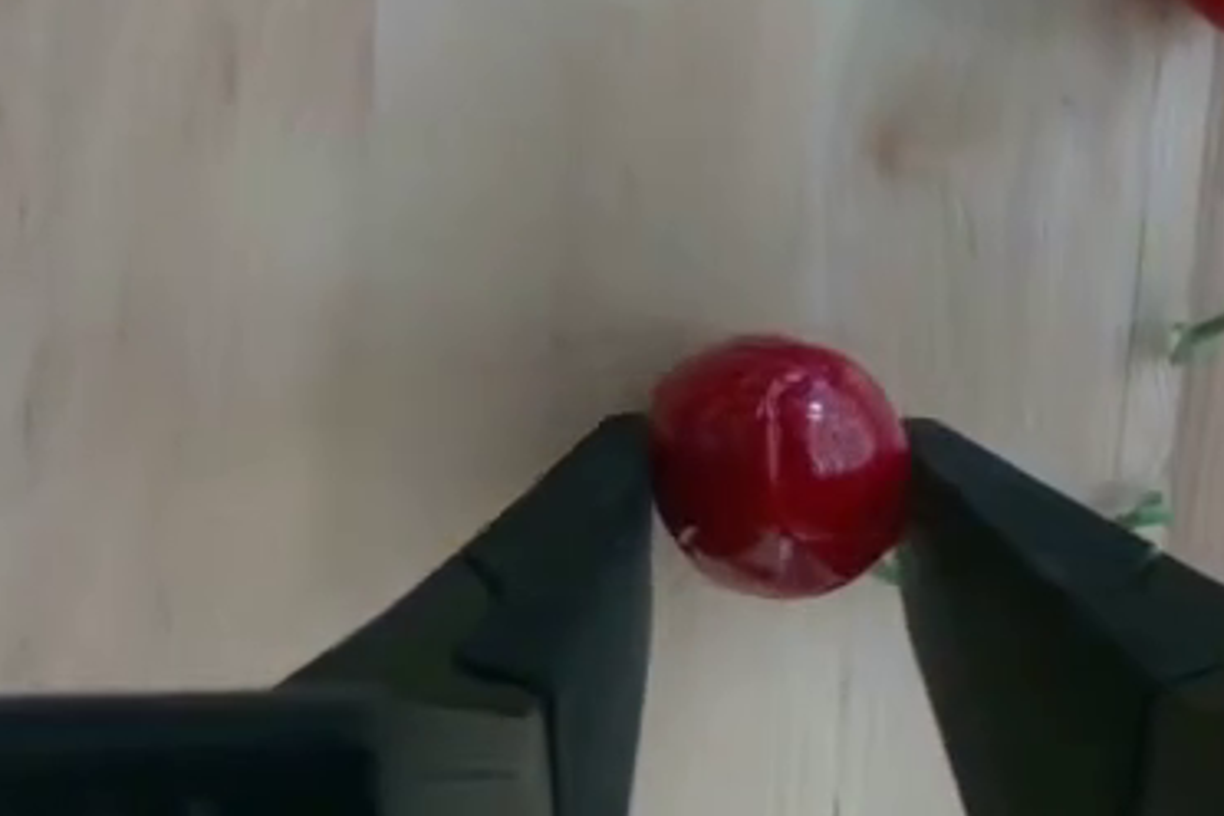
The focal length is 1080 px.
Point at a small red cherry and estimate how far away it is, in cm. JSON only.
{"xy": [778, 465], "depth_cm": 9.3}
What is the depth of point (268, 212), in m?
0.105
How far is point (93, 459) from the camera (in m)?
0.106
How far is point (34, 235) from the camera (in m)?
0.103
